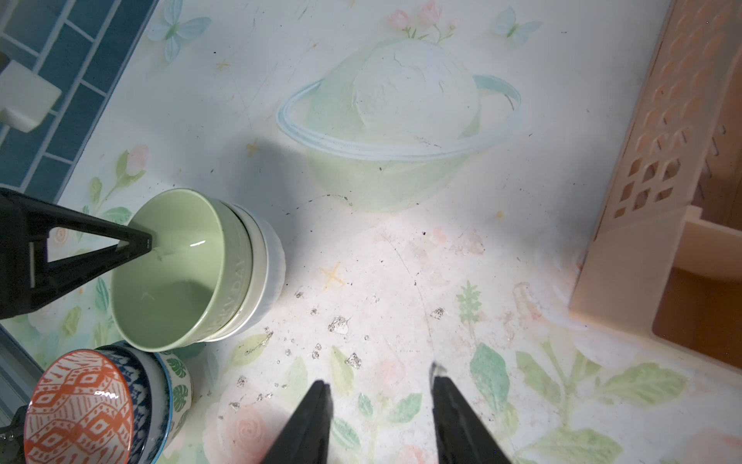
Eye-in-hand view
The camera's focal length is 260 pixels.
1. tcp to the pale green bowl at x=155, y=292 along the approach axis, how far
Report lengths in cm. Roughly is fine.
12
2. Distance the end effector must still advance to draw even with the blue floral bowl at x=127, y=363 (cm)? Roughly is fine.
10
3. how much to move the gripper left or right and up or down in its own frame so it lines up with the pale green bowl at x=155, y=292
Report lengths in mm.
left 190, then down 51
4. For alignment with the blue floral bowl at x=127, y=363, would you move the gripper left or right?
left
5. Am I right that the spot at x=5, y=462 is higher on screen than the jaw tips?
no
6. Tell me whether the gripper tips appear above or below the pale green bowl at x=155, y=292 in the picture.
below
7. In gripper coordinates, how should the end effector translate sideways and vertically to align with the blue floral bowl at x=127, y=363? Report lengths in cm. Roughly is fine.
left 22, then down 11
